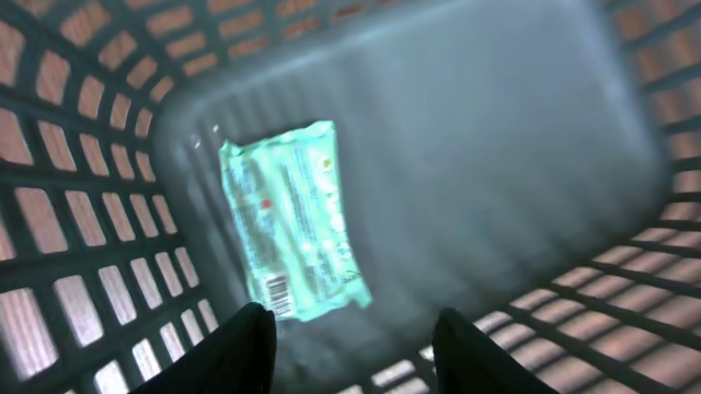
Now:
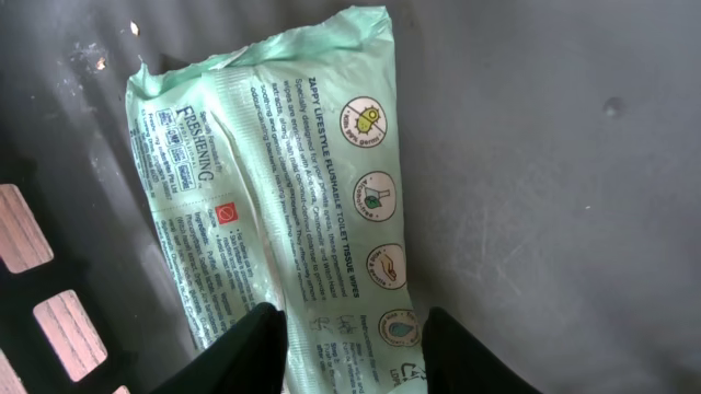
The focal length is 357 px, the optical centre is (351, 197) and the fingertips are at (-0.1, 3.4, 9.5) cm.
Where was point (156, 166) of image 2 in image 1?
[236, 184]
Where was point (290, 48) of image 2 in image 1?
[293, 137]
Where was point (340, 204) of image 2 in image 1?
[315, 197]
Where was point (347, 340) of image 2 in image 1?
[320, 262]
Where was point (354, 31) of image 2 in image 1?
[320, 130]
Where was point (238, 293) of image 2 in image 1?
[270, 242]
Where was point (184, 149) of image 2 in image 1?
[249, 176]
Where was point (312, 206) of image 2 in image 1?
[304, 200]
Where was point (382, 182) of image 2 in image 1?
[332, 187]
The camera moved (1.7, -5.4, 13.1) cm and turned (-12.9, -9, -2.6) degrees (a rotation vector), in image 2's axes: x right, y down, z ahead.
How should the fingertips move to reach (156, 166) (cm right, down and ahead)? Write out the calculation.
Match in image 1: (236, 184)
Lens distortion: small
Without the rotation = (236, 184) rotated by (12.9, 9, 2.6) degrees = (295, 99)
Parallax in x = 295 − 156 = 139 px
Pixels from centre = 295 − 351 = -56 px
Depth = (focal length × move right − pixels from centre × move ahead) / parallax = (357 × 1.7 − (-56) × 13.1) / 139 = (606.9 − (-733.6)) / 139 = 1340.5 / 139 = 9.6 cm
Right of the camera = (x − centre x) × depth / focal length = (156 − 351) × 9.6 / 357 = -5.2 cm
Down from the camera = (y − centre y) × depth / focal length = (166 − 197) × 9.6 / 357 = -0.8 cm
From the fingertips = (right, down, depth) − fingertips = (-5.2, -0.8, 9.6) − (-0.1, 3.4, 9.5) = (-5.1, -4.2, 0.1) cm
Between the fingers? no
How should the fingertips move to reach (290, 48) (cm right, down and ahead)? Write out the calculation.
Match in image 1: (293, 137)
Lens distortion: small
Without the rotation = (293, 137) rotated by (12.9, 9, 2.6) degrees = (353, 49)
Parallax in x = 353 − 290 = 63 px
Pixels from centre = 353 − 351 = 2 px
Depth = (focal length × move right − pixels from centre × move ahead) / parallax = (357 × 1.7 − 2 × 13.1) / 63 = (606.9 − 26.2) / 63 = 580.7 / 63 = 9.2 cm
Right of the camera = (x − centre x) × depth / focal length = (290 − 351) × 9.2 / 357 = -1.6 cm
Down from the camera = (y − centre y) × depth / focal length = (48 − 197) × 9.2 / 357 = -3.8 cm
From the fingertips = (right, down, depth) − fingertips = (-1.6, -3.8, 9.2) − (-0.1, 3.4, 9.5) = (-1.5, -7.2, -0.3) cm
Between the fingers? no
